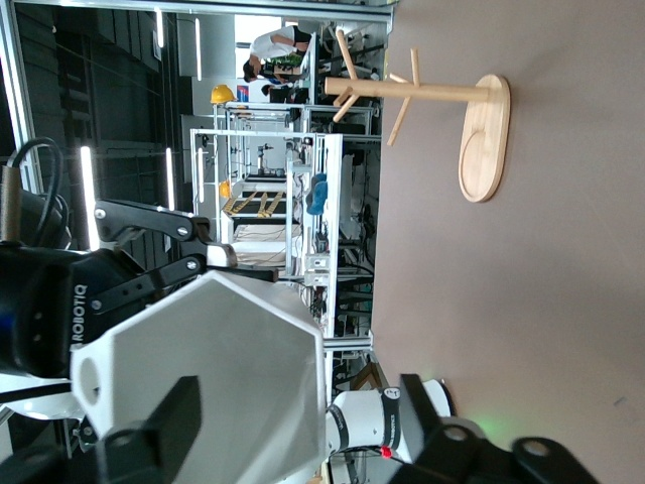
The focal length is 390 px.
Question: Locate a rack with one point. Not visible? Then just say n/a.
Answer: [422, 93]

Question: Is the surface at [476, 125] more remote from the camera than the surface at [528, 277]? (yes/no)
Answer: yes

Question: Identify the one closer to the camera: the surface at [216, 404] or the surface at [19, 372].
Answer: I'd say the surface at [216, 404].

